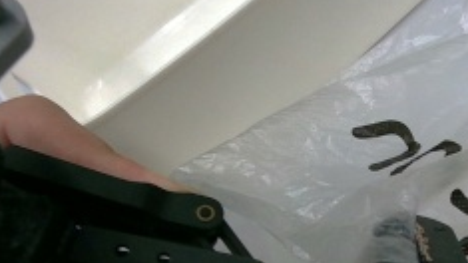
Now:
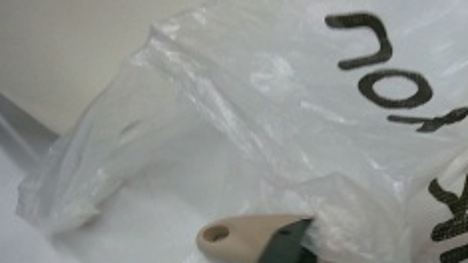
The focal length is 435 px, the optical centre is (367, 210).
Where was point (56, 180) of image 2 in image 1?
hidden
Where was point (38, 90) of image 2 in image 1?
hidden
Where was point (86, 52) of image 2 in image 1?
[182, 148]
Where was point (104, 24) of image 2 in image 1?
[196, 125]
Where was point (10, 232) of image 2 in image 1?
out of view
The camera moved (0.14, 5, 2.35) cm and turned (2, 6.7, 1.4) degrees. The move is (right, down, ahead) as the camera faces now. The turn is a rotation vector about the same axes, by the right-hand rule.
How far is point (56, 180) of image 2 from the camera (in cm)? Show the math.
Match in image 1: hidden, so can't triangulate
Depth ≈ 22.6 cm
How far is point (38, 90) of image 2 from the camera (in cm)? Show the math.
Match in image 1: hidden, so can't triangulate
Depth ≈ 19.7 cm
